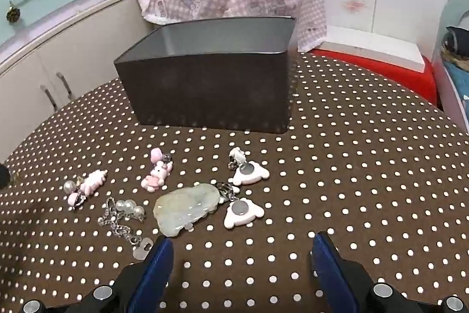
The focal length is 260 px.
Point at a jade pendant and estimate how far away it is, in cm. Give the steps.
Position in the image: (187, 210)
Opposite edges: (156, 221), (220, 195)
Apparent size = √((220 - 156)² + (221 - 195)²) = 69 px
Physical size ≈ 4.3 cm
Depth = focal length × physical size / apparent size = 260 × 4.3 / 69 = 16.2 cm
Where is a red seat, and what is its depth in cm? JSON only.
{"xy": [372, 62], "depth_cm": 100.5}
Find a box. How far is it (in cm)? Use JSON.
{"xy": [211, 83], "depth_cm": 18.3}
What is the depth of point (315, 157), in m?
0.18
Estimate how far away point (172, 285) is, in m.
0.13
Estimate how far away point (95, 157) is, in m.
0.22
